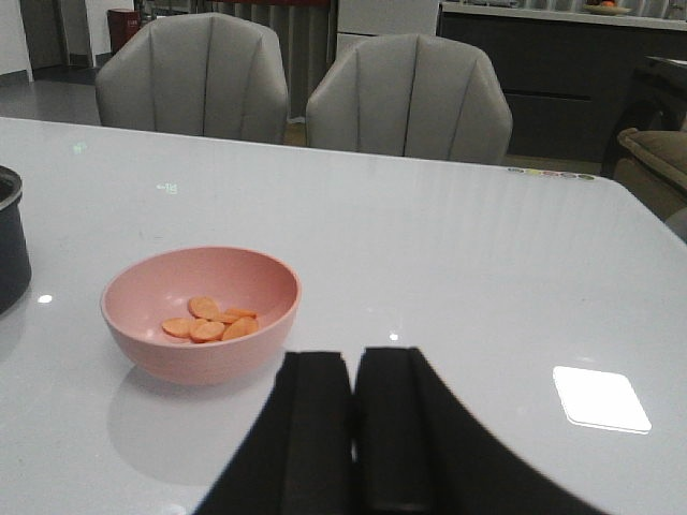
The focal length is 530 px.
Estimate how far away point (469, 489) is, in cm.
7.3
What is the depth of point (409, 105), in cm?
132.5
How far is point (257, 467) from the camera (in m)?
0.081
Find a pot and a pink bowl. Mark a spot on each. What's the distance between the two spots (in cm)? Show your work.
Pot: pixel (15, 268), depth ~ 43.1 cm
Pink bowl: pixel (151, 292), depth ~ 39.5 cm
Gap across the image ~ 12.3 cm
Depth gap = 43.1 - 39.5 = 3.6 cm
Straight-line distance = sqrt(gap across the image**2 + depth gap**2) = sqrt(12.3**2 + 3.6**2) = 12.8 cm
